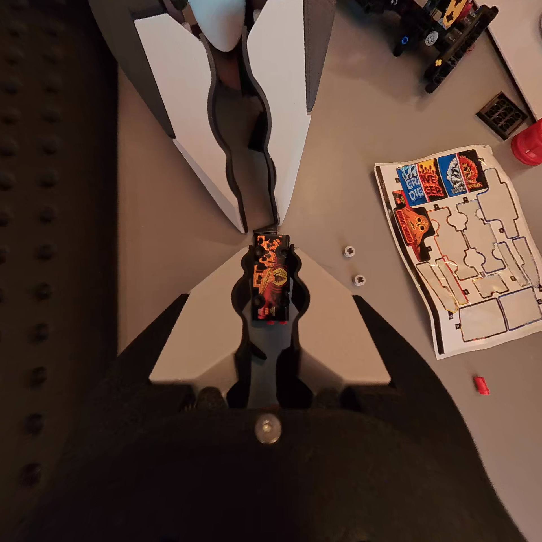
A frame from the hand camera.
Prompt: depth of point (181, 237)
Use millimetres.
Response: About 154 mm

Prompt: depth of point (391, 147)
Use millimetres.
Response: About 178 mm

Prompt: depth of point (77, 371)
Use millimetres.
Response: About 120 mm

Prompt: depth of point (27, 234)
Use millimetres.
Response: About 127 mm

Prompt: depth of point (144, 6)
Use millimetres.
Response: About 87 mm

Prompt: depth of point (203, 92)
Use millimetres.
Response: About 103 mm

